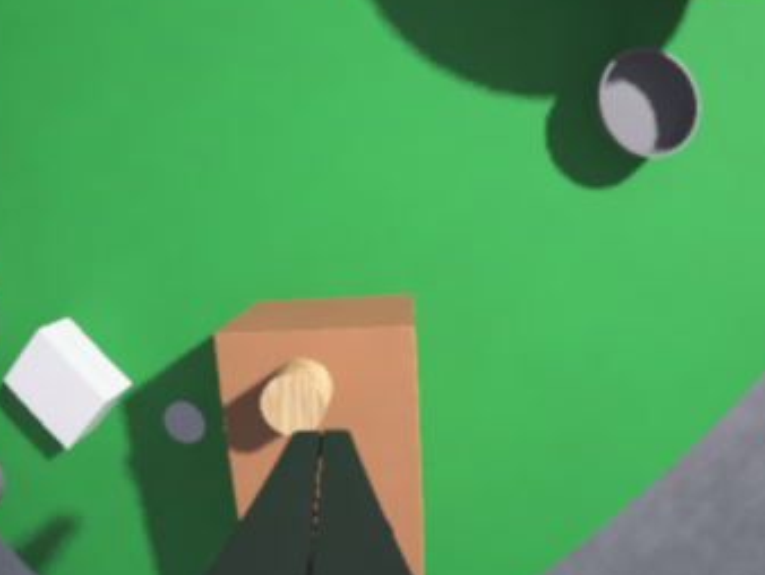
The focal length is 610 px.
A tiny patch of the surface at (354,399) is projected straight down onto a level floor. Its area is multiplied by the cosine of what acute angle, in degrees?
0 deg
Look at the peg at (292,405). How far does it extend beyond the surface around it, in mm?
23 mm
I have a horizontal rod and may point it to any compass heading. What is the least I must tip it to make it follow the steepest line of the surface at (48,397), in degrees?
0 deg
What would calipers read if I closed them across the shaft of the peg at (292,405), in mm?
24 mm
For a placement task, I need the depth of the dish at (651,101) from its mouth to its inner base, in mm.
18 mm
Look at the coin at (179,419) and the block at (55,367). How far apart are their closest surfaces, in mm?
25 mm
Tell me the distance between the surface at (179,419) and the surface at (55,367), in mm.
76 mm
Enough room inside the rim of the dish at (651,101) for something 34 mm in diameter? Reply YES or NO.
YES
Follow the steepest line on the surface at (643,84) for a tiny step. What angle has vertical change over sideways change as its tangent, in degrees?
0 deg
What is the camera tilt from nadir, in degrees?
9 deg
